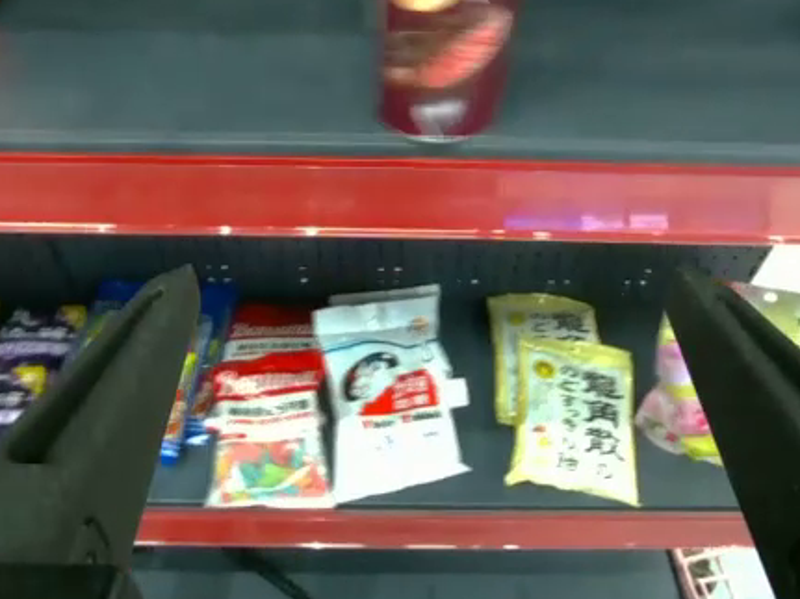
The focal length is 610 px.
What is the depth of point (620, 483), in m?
0.618
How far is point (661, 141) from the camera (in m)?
0.306
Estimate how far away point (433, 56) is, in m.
0.276
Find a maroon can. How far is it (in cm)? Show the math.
Position in the image: (448, 10)
Opposite edges: (381, 58), (505, 58)
Size in the image = 505 − 381 = 124 px
Real size ≈ 5.8 cm
Distance = focal length × real size ÷ size in the image = 610 × 5.8 ÷ 124 = 28.5 cm
